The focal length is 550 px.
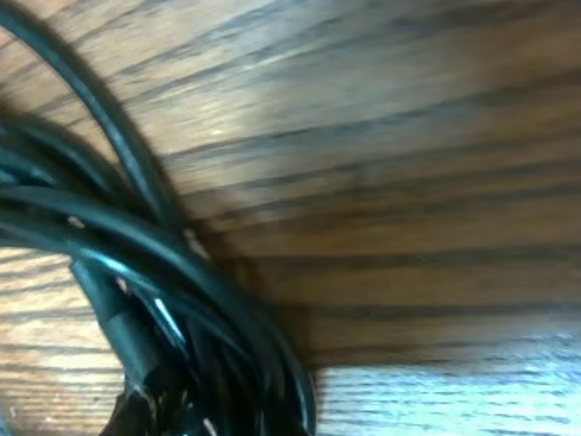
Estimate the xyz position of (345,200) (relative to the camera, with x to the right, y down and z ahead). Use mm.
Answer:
(9, -3, 92)

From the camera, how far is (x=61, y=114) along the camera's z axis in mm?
103

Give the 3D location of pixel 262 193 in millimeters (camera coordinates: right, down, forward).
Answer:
(-5, -4, 96)

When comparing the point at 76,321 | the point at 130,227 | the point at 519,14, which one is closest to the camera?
the point at 519,14

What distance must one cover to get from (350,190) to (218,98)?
2.7 cm

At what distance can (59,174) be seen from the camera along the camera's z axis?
0.335 feet

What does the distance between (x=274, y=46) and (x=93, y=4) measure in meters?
0.03

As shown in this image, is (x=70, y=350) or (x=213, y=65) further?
(x=70, y=350)

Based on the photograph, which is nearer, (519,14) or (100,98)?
(519,14)

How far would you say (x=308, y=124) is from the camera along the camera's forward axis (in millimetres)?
89

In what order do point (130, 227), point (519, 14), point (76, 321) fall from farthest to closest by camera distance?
1. point (76, 321)
2. point (130, 227)
3. point (519, 14)

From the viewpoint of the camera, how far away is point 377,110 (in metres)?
0.09

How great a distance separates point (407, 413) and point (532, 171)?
0.158ft

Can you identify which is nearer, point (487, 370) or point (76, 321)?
point (487, 370)

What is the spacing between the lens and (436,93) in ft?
0.27

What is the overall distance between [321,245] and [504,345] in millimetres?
33

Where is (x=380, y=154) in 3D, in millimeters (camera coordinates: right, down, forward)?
(14, -10, 87)

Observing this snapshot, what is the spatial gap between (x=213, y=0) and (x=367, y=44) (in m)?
0.03

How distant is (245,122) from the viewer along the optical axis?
0.303 feet

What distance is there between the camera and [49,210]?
0.336 feet

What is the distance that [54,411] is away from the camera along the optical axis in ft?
0.44

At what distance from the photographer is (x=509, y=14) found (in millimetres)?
76
